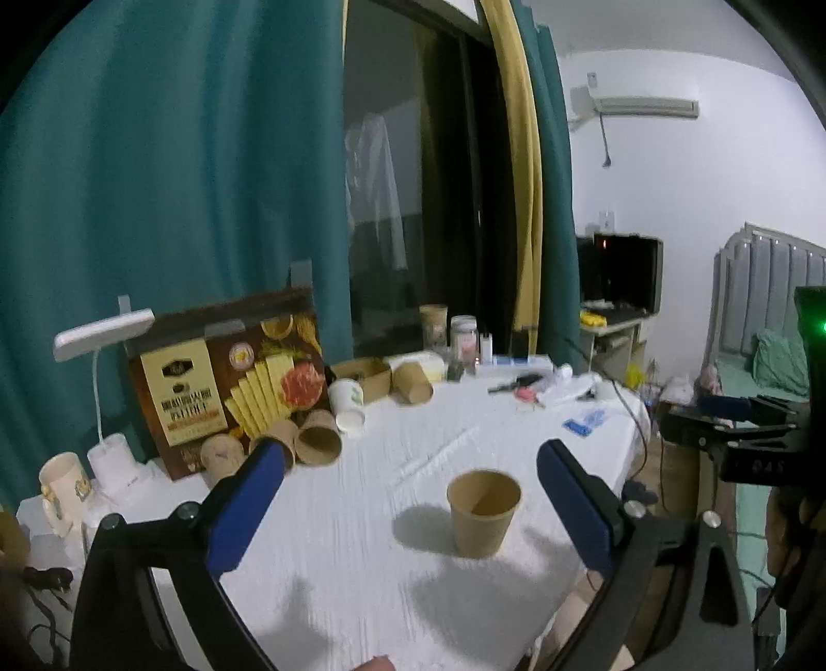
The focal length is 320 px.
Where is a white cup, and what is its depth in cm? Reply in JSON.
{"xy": [345, 392], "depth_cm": 57.9}
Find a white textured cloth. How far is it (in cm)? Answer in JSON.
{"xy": [348, 572], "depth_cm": 28.0}
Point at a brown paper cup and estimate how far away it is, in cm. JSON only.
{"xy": [483, 499], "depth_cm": 32.3}
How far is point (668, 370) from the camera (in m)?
1.643
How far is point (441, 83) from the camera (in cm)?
108.4
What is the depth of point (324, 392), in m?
0.576
